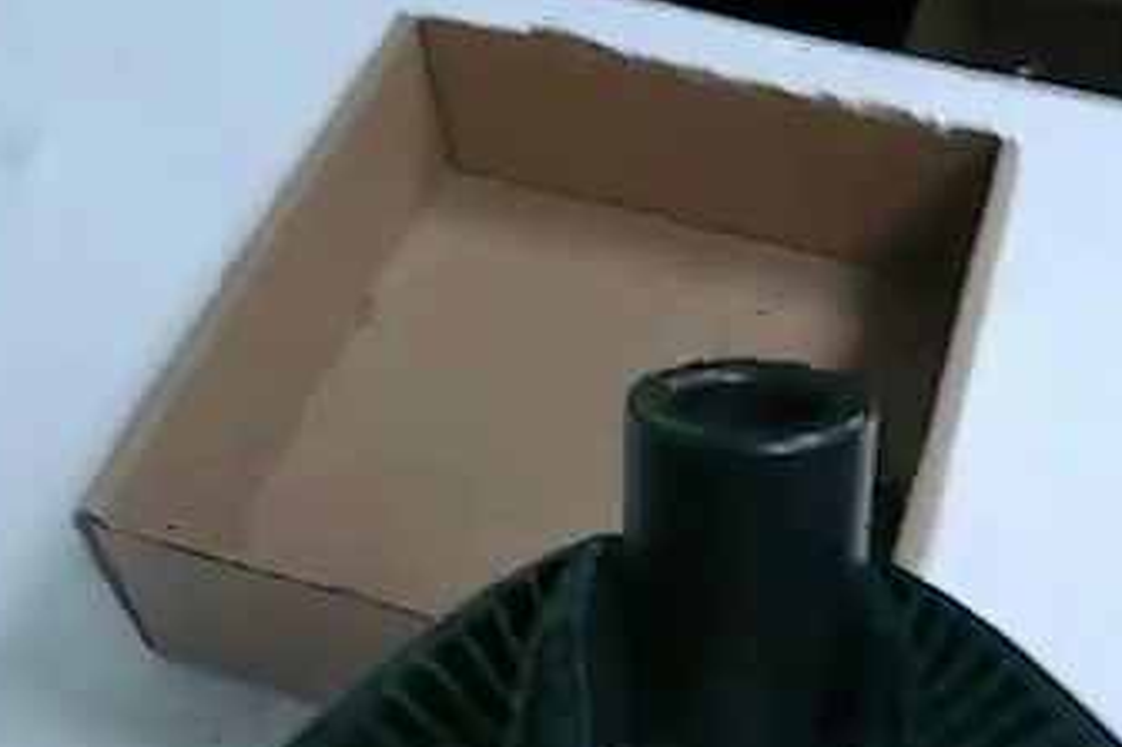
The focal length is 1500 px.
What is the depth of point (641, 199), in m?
0.385
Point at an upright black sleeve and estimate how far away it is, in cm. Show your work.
Pixel: (748, 607)
Edge pixels: (620, 602), (871, 621)
Apparent size = sqrt((871 - 620)**2 + (621 - 602)**2) = 252 px
Actual size ~ 2.3 cm
Distance = focal length * actual size / apparent size = 1500 * 2.3 / 252 = 13.7 cm
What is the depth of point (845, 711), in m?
0.140
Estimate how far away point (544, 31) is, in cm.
35.6
